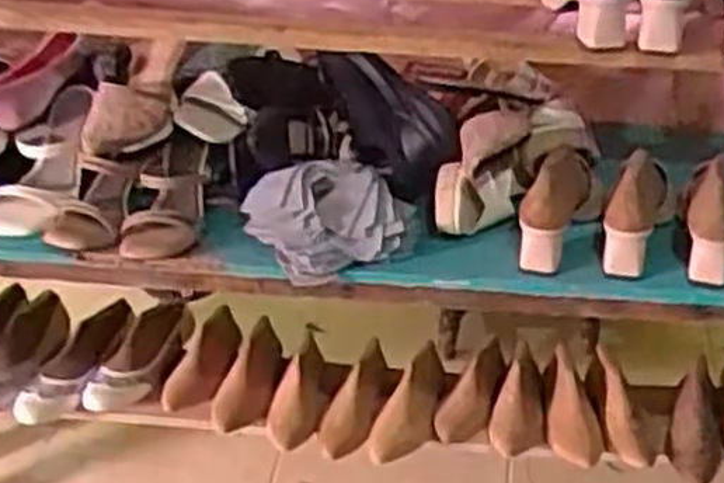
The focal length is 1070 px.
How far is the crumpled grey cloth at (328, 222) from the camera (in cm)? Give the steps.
Edge pixels: (243, 224), (415, 224)
Actual size ≈ 20.7 cm
Size in the image = 415 − 243 = 172 px
Distance from the camera = focal length × actual size ÷ size in the image = 1070 × 20.7 ÷ 172 = 128.8 cm
